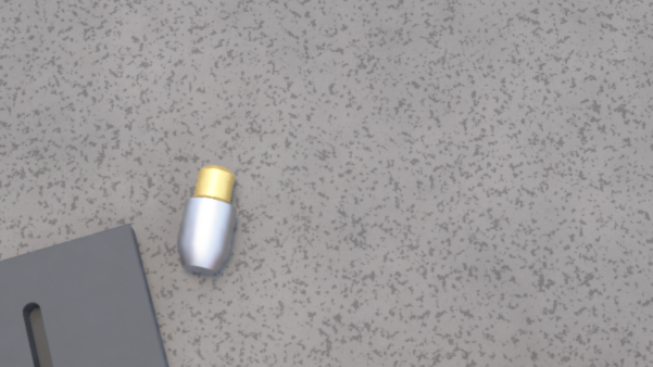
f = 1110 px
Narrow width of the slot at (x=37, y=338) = 6mm
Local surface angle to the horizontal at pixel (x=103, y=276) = 0°
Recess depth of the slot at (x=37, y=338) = 11mm
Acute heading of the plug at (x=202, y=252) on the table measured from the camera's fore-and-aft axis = 5°
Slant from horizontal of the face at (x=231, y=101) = 0°
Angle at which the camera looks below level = 74°
